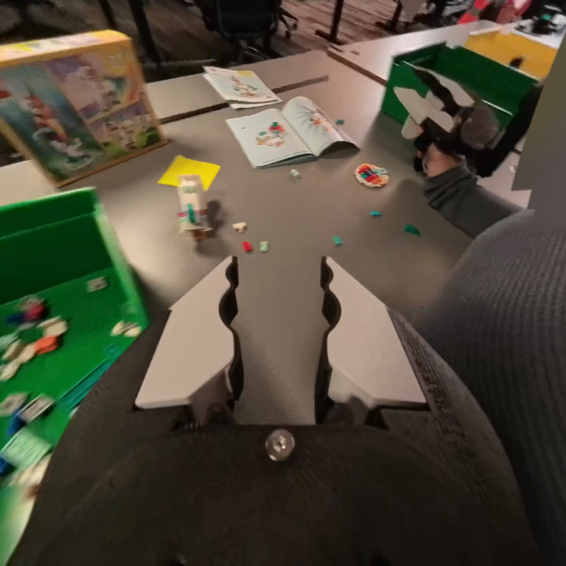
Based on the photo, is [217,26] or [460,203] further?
[217,26]

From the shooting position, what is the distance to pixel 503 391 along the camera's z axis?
0.430ft

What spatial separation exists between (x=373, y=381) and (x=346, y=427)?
1.9cm

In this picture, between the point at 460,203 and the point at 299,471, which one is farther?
the point at 460,203

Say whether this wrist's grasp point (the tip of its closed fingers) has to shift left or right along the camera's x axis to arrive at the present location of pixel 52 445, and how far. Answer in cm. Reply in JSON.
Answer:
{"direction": "left", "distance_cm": 20.0}

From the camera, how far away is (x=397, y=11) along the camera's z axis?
10.719 ft

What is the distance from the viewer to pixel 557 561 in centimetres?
10.1

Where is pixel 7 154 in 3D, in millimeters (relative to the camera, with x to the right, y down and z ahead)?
(-459, -215, 396)

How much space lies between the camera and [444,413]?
0.06 m

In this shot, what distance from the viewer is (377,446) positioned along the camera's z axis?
5.0cm

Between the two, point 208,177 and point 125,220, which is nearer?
point 125,220

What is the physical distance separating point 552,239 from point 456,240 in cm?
25.8

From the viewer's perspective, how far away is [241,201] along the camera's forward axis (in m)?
0.39

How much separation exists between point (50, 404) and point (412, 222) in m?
0.52

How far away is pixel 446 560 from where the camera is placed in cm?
3.7

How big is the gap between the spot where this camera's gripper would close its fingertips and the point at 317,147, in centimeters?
40.7

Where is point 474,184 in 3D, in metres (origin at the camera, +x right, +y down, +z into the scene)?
(0.308, -0.159, 0.381)

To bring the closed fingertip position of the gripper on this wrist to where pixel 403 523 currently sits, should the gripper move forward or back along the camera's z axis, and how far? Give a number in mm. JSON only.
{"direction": "back", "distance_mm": 112}

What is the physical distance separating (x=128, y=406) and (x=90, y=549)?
2.7 centimetres

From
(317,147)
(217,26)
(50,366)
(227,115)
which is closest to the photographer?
(50,366)

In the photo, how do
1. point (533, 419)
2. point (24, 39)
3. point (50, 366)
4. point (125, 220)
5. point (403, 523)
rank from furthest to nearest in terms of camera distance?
1. point (24, 39)
2. point (125, 220)
3. point (50, 366)
4. point (533, 419)
5. point (403, 523)

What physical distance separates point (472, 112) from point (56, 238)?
567 mm

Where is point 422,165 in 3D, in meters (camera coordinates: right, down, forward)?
(0.261, -0.220, 0.445)

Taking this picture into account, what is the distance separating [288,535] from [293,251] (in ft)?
1.05

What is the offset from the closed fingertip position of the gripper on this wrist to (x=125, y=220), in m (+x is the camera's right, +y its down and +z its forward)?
(-0.228, -0.074, 0.191)

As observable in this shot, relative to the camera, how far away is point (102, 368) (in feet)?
0.78

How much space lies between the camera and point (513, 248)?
176mm
